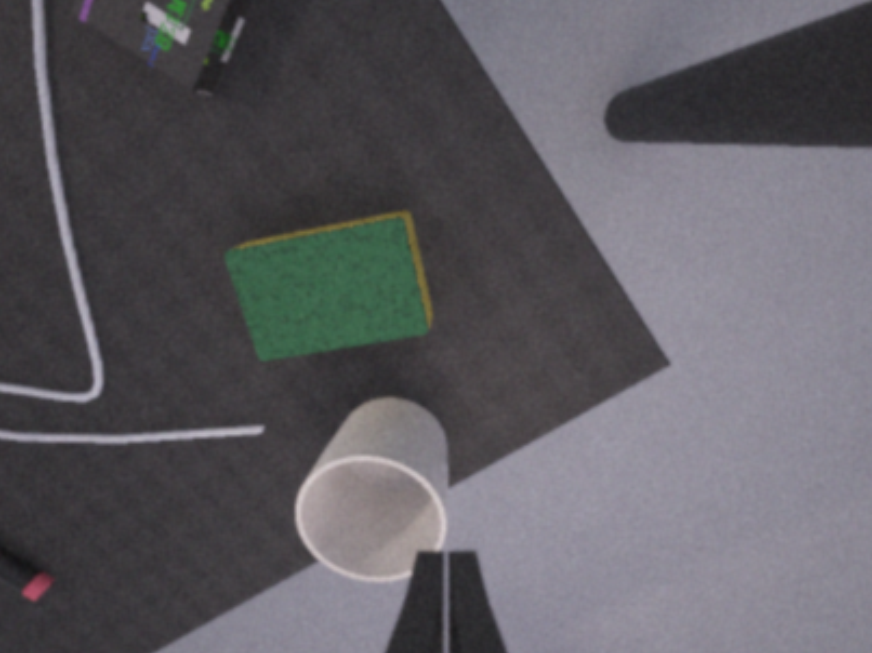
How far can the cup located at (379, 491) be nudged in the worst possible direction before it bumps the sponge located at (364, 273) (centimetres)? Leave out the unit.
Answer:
4.8
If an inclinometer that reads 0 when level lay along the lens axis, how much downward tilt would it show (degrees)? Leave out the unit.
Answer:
70
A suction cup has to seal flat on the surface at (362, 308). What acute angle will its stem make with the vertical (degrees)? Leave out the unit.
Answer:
0
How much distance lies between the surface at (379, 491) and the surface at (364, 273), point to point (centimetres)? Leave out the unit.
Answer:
16.7
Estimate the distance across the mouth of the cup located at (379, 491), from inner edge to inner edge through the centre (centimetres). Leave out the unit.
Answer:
8.0
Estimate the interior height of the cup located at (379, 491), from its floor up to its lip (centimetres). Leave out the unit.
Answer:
7.5
